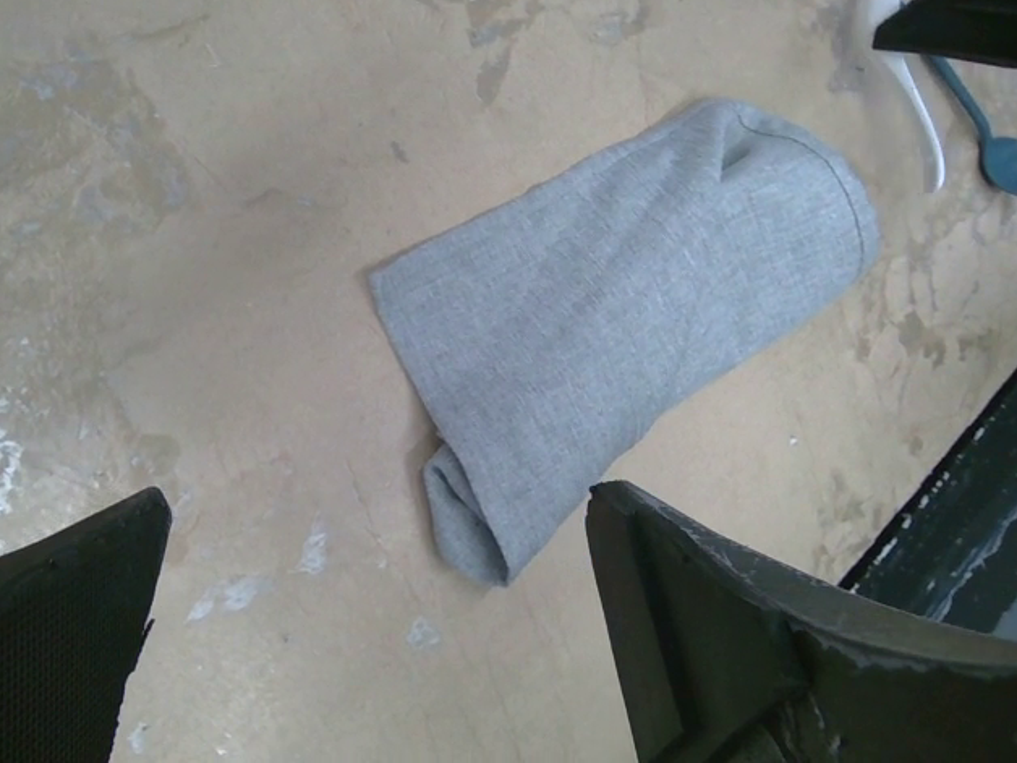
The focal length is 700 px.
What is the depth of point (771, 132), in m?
0.37
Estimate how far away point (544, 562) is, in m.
0.36
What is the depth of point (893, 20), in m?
0.38
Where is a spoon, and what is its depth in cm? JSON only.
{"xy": [1012, 164], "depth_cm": 46.2}
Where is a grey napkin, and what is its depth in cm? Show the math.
Location: (569, 310)
Edge pixels: (508, 203), (680, 401)
Apparent size = √((680 - 508)² + (401 - 203)²) = 262 px
Real size ≈ 13.7 cm
Depth = focal length × real size / apparent size = 700 × 13.7 / 262 = 36.6 cm
